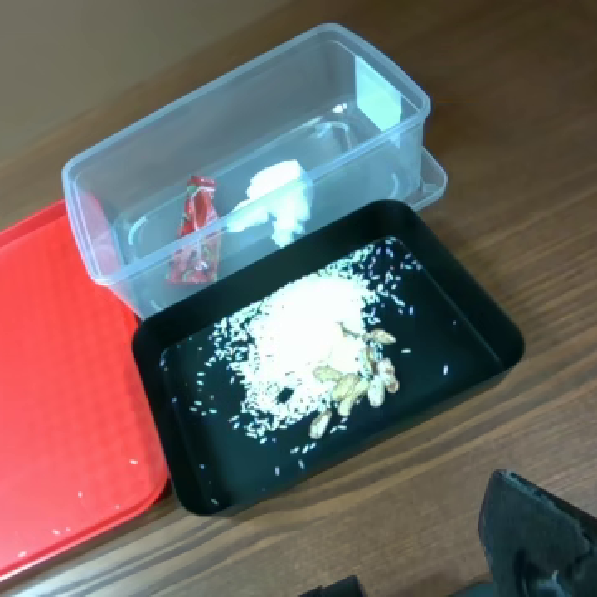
Side offset from my fingertips to the black tray near (456, 349), in inches? Format: JSON Positive means left.
Answer:
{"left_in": -7.0}
Which way, and how far, should the hand shift sideways to be centered on the small red wrapper near (196, 259), in inches? Format: JSON Positive means left.
Answer:
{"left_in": 1.0}
Distance from the jaw tips to the small red wrapper near (196, 259) along the approach axis, in inches? Format: JSON
Answer:
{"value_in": 14.0}
